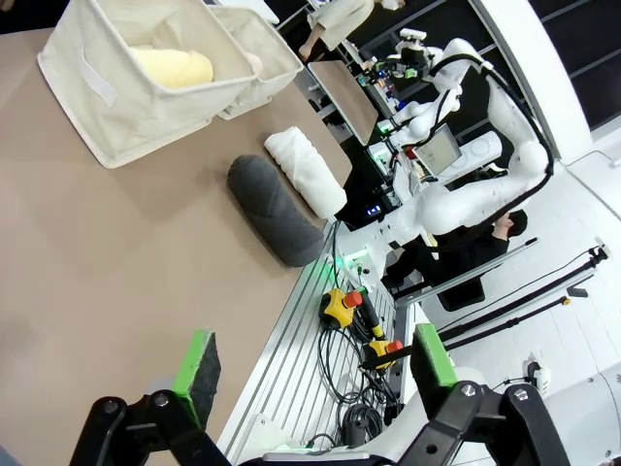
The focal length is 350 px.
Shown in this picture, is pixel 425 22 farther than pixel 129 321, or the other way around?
pixel 425 22

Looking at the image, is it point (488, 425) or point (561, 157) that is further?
point (561, 157)

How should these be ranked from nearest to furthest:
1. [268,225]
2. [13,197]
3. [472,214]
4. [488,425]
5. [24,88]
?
[488,425], [13,197], [24,88], [268,225], [472,214]

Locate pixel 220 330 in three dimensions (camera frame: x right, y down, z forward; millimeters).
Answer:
(-112, 116, 425)

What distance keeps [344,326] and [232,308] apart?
0.49 meters

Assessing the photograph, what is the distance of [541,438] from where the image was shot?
7.0 cm

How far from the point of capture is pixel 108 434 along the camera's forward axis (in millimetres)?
76

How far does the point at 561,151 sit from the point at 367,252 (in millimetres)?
4068

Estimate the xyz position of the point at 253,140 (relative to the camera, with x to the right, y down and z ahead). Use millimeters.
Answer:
(-118, -206, 712)

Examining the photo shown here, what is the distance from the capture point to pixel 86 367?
26.6cm

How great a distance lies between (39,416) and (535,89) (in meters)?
4.64

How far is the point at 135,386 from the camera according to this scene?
0.30 metres

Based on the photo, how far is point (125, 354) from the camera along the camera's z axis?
30.7 centimetres

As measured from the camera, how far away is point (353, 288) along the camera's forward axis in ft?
3.54

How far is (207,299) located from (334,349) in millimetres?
517

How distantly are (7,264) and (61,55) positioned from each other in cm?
27.1

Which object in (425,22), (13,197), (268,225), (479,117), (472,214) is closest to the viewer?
(13,197)

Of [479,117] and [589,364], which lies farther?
[479,117]

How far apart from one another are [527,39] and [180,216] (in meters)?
4.33

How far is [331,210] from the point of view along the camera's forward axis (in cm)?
75.1

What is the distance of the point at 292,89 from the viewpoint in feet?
3.46

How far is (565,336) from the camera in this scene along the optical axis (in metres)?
2.06

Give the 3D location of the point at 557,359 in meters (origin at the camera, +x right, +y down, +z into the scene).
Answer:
(1.772, 0.866, 1.975)
